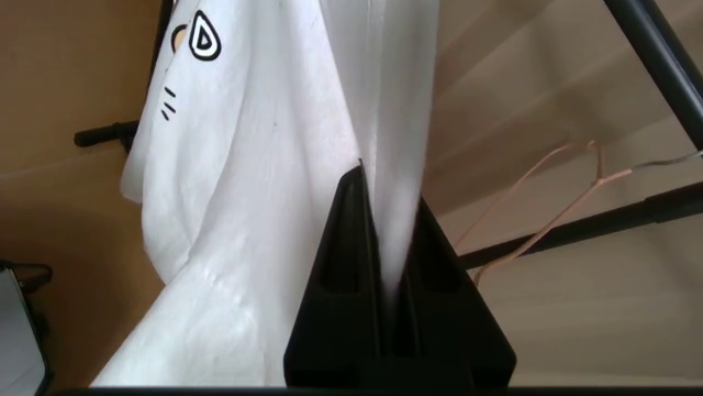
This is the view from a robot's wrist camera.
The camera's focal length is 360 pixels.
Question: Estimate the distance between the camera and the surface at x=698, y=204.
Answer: 256 mm

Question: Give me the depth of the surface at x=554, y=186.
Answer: 584 mm

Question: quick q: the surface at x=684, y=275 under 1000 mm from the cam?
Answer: yes

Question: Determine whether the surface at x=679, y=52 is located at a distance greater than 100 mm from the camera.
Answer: yes

